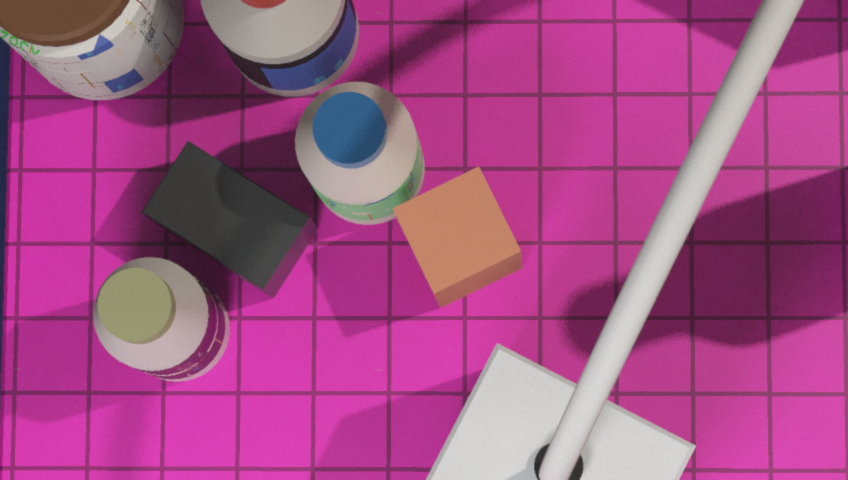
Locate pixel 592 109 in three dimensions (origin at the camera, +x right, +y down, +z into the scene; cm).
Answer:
(7.7, -5.9, 106.2)

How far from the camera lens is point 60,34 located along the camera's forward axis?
0.954m

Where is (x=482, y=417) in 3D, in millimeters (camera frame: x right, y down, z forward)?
(23, 71, 939)

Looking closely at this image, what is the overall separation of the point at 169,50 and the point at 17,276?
0.125m

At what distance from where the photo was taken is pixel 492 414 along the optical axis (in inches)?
36.95

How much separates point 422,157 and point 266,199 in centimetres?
7.4

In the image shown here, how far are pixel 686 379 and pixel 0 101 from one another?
111.6cm

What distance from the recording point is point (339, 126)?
95.7cm

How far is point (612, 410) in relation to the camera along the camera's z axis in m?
0.936

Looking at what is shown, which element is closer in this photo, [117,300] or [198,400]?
[117,300]

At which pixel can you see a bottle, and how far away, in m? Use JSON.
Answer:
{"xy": [360, 152], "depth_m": 0.955}

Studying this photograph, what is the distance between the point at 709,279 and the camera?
3.442 feet

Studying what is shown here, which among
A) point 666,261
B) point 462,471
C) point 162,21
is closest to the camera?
point 666,261

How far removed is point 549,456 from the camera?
2.749 ft

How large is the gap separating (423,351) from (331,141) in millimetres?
137

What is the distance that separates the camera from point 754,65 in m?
0.715

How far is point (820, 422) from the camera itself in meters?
1.038

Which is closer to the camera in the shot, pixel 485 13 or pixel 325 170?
pixel 325 170
